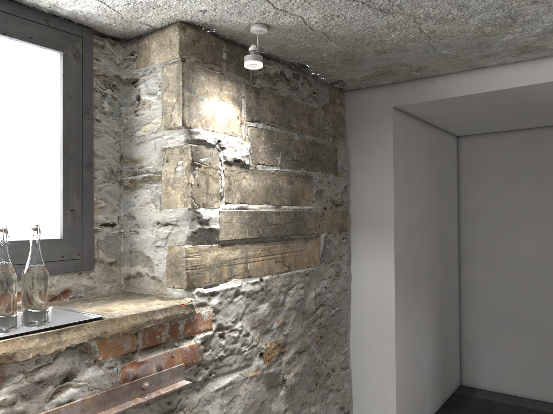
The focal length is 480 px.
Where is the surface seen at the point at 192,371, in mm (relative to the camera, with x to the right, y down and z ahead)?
(-320, 628, 1824)

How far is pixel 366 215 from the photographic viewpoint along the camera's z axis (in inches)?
113

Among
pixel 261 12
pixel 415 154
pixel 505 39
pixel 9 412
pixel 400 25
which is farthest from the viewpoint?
pixel 415 154

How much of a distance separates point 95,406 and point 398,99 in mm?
2182

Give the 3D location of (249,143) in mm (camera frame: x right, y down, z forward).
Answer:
(-120, -284, 2142)

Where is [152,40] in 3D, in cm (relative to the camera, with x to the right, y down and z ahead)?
(-50, -67, 193)

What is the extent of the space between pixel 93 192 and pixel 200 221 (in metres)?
0.45

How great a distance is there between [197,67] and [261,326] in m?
1.16

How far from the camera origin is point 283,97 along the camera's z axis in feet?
7.77

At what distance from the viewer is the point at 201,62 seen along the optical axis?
6.28ft

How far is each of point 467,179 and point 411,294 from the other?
1343 millimetres

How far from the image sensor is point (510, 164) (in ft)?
12.0

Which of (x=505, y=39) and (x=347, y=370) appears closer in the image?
(x=505, y=39)

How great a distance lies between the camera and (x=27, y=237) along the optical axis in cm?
172

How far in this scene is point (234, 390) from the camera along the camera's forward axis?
6.64 feet

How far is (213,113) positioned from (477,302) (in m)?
2.84

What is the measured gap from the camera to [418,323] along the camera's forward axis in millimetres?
3084

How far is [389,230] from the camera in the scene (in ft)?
9.14

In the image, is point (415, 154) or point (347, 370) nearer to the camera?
point (347, 370)

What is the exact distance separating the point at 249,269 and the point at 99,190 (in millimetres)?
717

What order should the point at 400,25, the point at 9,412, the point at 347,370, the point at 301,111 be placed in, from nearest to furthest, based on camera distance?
the point at 9,412, the point at 400,25, the point at 301,111, the point at 347,370

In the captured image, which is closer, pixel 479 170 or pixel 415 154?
pixel 415 154

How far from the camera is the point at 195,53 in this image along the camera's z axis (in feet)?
6.21
